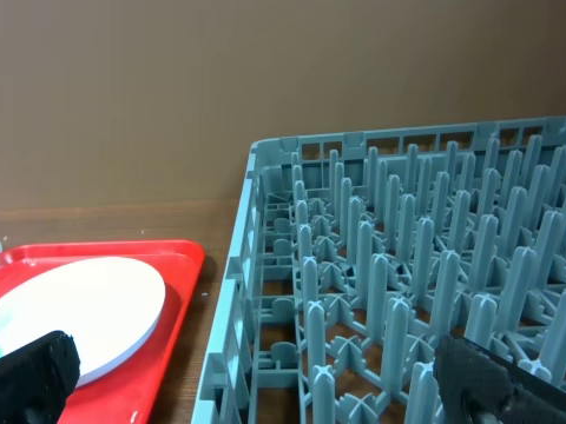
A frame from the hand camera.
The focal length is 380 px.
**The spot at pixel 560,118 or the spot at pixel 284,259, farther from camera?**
The spot at pixel 560,118

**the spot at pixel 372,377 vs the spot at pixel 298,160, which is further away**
The spot at pixel 298,160

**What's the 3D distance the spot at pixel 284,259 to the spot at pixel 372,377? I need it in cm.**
Roughly 17.2cm

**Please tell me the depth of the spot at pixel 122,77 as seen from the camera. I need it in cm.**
Roughly 54.6cm

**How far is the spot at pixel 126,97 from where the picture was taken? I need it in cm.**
Roughly 55.9cm

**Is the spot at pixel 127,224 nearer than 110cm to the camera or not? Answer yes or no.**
Yes

